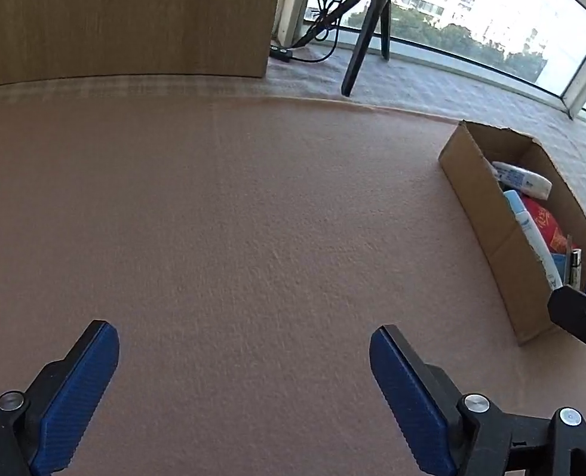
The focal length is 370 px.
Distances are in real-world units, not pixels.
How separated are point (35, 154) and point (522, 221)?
492mm

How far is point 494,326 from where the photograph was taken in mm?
312

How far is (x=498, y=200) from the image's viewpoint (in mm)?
337

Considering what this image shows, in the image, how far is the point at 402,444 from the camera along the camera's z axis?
23.1 centimetres

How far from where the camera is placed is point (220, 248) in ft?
0.939

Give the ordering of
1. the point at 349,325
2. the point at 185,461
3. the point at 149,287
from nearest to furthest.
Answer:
the point at 185,461
the point at 149,287
the point at 349,325

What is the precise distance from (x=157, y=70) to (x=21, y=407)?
1.430ft

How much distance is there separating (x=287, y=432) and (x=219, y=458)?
0.157ft

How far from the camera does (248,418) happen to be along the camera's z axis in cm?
21.8

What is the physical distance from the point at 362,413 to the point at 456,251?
0.197 m

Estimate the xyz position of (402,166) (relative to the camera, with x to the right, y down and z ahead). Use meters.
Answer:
(0.128, -0.081, 0.409)

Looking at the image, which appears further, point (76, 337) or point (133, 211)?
point (133, 211)

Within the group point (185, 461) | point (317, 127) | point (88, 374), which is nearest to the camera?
point (88, 374)

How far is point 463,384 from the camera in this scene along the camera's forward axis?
27.0 cm

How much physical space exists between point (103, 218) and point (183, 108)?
0.167m

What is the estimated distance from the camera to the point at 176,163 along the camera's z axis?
32.6 cm

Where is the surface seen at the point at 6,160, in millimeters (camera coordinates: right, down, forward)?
(-279, -75, 275)

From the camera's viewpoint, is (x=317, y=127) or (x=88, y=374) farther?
(x=317, y=127)

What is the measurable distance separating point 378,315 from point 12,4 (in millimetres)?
515

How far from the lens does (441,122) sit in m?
0.503

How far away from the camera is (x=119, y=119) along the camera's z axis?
13.50 inches

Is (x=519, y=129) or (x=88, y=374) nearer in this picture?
(x=88, y=374)

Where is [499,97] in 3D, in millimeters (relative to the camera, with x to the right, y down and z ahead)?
(458, -293, 668)
